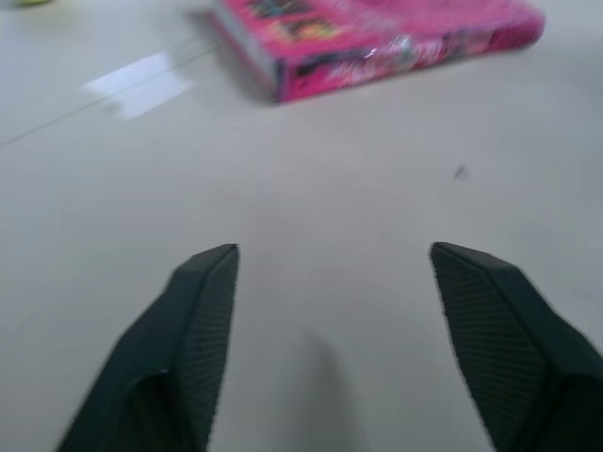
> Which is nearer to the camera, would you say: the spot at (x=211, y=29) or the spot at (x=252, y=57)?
spot at (x=252, y=57)
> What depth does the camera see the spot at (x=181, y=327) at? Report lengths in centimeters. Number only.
6.3
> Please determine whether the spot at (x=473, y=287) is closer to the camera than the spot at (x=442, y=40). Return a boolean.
true
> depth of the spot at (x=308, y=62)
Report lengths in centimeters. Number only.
20.4
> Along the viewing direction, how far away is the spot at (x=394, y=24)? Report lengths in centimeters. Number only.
23.6
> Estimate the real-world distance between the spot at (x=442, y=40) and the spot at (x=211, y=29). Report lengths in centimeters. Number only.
16.0
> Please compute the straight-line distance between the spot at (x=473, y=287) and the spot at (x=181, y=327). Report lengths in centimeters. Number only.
5.9
